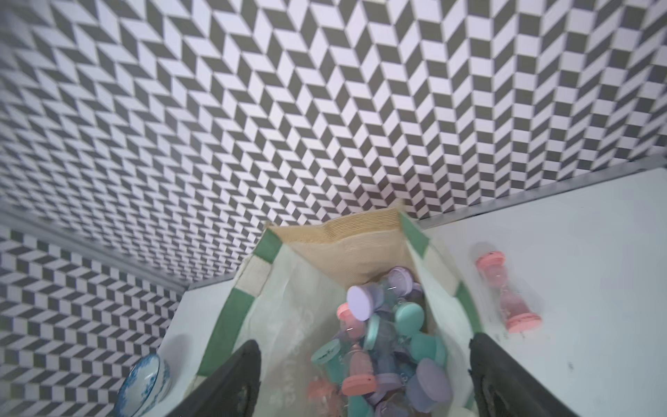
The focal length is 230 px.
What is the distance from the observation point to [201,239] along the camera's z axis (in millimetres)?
564

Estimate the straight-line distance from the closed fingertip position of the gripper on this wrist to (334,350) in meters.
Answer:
0.260

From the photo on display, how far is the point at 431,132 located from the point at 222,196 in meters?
0.379

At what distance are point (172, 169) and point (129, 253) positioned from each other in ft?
1.292

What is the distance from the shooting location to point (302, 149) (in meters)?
0.359

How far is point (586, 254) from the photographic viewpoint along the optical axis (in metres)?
0.338

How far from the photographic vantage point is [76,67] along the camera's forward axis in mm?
292

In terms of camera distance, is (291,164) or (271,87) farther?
(291,164)

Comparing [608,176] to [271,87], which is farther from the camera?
[608,176]

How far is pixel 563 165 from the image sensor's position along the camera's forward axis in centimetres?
37.3

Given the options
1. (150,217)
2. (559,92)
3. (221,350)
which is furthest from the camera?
(150,217)

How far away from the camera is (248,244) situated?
0.571 m

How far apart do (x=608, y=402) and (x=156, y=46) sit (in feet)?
2.065

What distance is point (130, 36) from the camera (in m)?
0.265

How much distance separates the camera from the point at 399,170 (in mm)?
386

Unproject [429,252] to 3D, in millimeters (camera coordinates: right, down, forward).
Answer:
(78, 32, 203)

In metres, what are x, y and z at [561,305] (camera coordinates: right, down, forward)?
(0.301, 0.118, 0.317)

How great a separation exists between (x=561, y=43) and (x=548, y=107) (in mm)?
75

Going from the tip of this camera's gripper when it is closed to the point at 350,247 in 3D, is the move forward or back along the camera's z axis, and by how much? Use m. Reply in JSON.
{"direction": "forward", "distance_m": 0.204}

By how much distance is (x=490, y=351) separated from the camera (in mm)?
78

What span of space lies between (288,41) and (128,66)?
20.9cm

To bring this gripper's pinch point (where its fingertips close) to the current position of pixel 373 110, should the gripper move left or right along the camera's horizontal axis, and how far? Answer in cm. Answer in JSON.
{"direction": "right", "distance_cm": 4.1}

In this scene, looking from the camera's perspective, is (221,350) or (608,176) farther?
(608,176)

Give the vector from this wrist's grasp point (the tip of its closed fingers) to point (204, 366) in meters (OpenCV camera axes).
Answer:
(-0.133, 0.084, 0.124)

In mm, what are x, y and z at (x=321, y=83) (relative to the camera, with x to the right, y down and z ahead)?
(-22, -148, 287)

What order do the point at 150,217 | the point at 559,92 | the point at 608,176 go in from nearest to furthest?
the point at 559,92 < the point at 608,176 < the point at 150,217

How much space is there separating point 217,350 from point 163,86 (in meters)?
0.308
